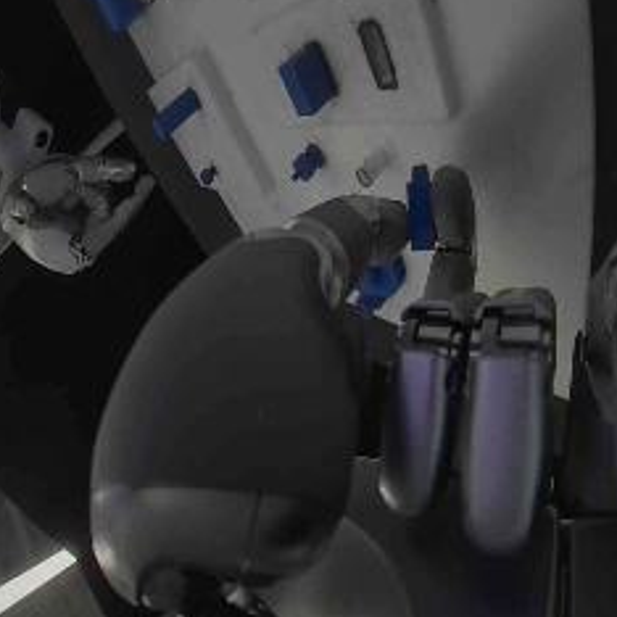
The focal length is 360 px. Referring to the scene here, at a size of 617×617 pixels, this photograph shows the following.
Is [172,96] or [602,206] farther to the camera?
[172,96]

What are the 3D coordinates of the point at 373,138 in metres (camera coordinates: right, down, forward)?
(0.031, -0.067, 0.167)

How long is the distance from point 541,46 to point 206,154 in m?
0.28

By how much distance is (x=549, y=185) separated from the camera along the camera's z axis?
11.0cm

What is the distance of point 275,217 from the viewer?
32.3 cm

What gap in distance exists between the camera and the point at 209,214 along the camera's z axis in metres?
0.51

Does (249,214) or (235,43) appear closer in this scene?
(235,43)

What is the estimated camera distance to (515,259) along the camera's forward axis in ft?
0.48

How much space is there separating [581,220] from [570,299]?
0.04 metres

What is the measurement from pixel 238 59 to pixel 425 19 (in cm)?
14.3

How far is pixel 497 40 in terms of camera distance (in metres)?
0.09

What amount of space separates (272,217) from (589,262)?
26.2cm

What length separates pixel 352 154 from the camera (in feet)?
0.62

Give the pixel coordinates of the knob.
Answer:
[423,206]

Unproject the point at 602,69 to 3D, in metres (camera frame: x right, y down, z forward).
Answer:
(0.089, -0.058, 0.074)

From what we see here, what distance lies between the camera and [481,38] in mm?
94

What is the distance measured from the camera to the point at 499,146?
116 millimetres
